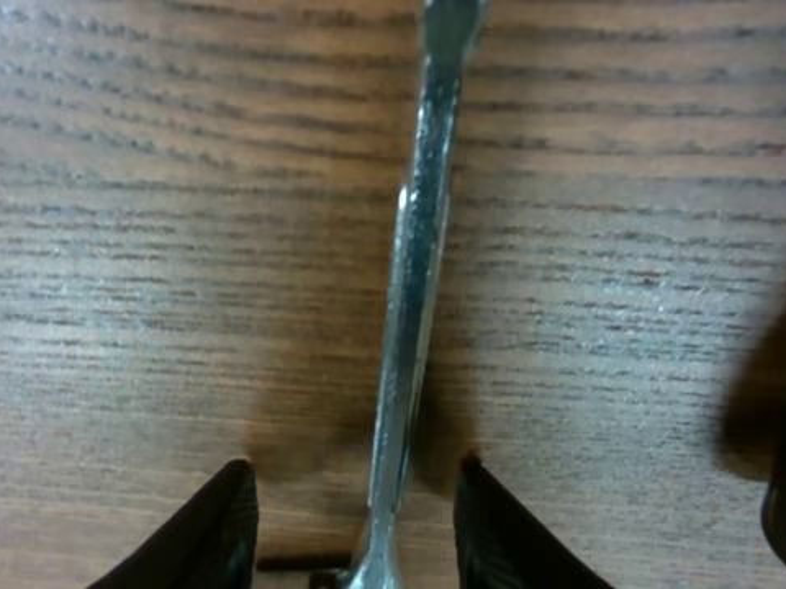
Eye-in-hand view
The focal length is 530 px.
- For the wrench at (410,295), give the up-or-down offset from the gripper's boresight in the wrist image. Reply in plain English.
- The vertical component of the wrench at (410,295)'s offset from the gripper axis, in the wrist image, is 4.0 centimeters up.
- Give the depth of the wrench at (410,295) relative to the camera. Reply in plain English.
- Along the camera's viewing axis, the wrench at (410,295) is 7.5 centimeters out.
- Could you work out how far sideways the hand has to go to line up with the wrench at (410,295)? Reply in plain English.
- The left/right displacement of the wrench at (410,295) relative to the tool tip is 0.8 centimeters to the right.
